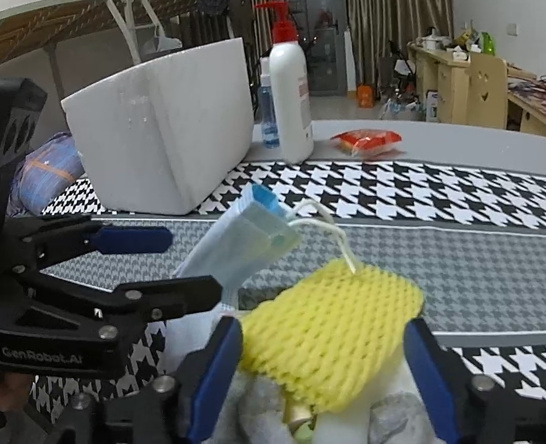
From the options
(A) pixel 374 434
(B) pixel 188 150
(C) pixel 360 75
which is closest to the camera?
(A) pixel 374 434

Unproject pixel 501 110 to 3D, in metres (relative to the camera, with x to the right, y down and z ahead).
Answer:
(0.706, -0.378, 0.737)

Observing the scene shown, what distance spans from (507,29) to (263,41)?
2.767 metres

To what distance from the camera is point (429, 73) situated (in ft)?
6.808

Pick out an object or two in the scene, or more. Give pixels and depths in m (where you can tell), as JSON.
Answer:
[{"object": "white foam box", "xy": [166, 126], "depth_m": 0.264}, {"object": "table", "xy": [498, 162], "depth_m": 0.310}, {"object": "yellow foam net", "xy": [329, 333]}, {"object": "white foam block", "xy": [339, 441], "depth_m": 0.094}, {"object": "red snack packet", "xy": [367, 142], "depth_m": 0.340}, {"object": "pump bottle", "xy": [290, 96], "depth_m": 0.325}]

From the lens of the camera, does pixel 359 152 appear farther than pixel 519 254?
Yes

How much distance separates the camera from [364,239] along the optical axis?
0.774 feet

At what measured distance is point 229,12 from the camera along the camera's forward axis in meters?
2.793

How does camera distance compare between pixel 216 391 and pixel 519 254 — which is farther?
pixel 519 254

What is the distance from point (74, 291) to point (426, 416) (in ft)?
0.510

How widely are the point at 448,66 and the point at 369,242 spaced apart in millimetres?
1715

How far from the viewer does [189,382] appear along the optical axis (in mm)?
76

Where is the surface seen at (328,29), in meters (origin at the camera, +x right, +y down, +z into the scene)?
(0.582, -2.399, 3.241)

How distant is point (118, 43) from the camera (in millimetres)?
2559

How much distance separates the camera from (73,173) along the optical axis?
3.905 feet

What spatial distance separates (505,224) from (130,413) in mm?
293

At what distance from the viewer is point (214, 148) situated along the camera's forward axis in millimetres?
339

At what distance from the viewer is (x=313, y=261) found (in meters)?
0.226
